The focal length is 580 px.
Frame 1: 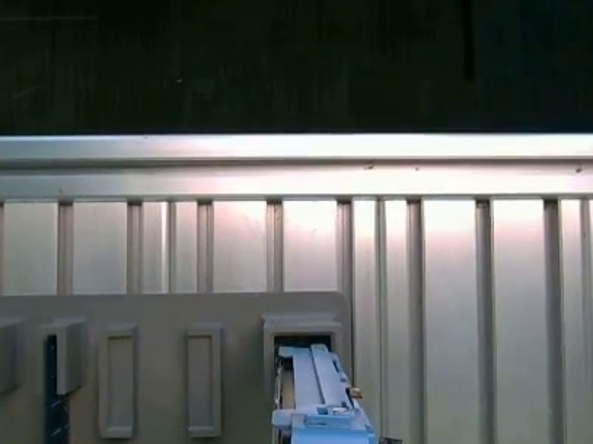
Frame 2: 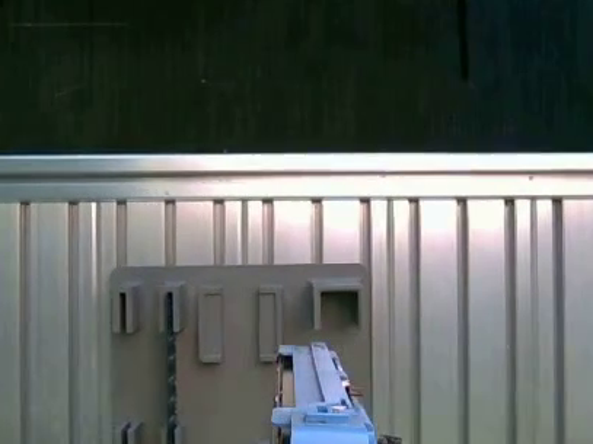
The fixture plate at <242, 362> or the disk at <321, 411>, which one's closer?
The disk is closest.
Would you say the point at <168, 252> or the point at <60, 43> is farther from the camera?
the point at <60, 43>
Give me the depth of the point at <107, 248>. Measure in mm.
I'd estimate 461 mm.
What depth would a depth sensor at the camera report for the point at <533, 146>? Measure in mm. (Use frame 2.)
1321 mm from the camera.
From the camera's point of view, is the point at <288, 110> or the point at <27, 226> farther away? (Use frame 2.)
The point at <288, 110> is the more distant one.
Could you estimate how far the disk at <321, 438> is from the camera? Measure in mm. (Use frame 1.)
It's 135 mm away.
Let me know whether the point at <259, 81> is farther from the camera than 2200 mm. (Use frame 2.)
Nope
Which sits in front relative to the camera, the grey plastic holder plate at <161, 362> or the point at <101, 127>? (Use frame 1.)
The grey plastic holder plate at <161, 362> is in front.
